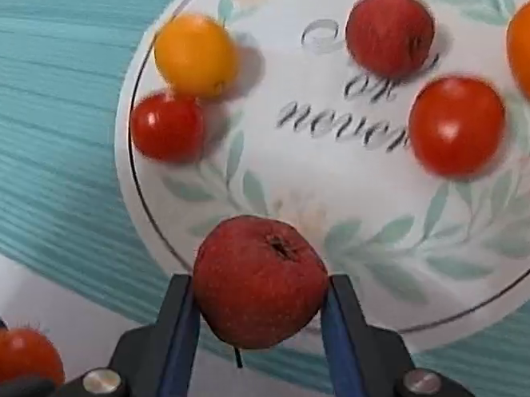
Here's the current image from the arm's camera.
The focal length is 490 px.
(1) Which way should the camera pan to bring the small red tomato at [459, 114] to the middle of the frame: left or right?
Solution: right
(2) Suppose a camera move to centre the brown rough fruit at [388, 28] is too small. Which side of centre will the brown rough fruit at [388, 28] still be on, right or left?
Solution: right
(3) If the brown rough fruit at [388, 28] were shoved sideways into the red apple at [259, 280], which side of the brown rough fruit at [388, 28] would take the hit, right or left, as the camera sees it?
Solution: left
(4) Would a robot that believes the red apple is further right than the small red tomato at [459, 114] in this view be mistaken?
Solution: yes
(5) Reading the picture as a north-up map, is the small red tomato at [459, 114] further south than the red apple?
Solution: no
